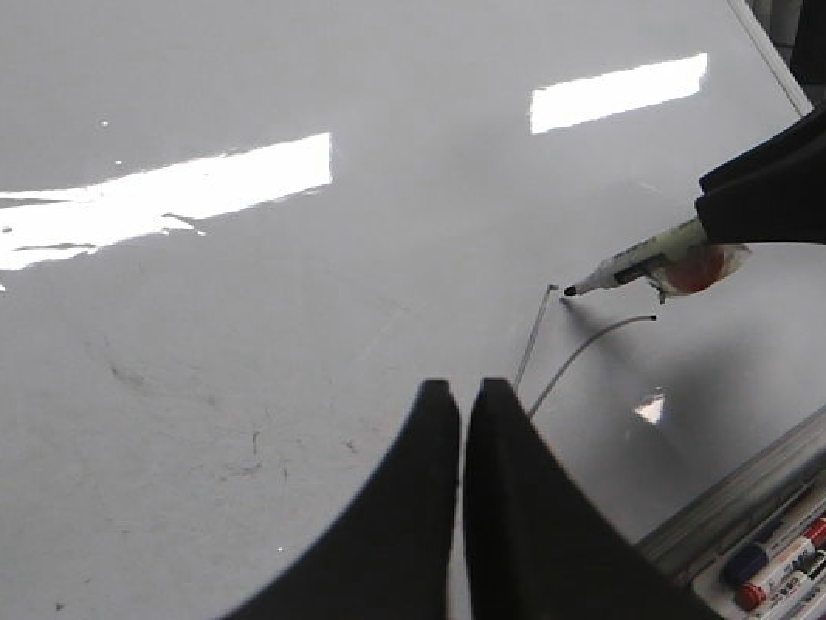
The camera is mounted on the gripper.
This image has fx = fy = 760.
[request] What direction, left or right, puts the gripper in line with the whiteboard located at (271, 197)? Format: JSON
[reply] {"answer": "left"}
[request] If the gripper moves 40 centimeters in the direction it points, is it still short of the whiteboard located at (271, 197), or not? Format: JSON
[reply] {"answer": false}
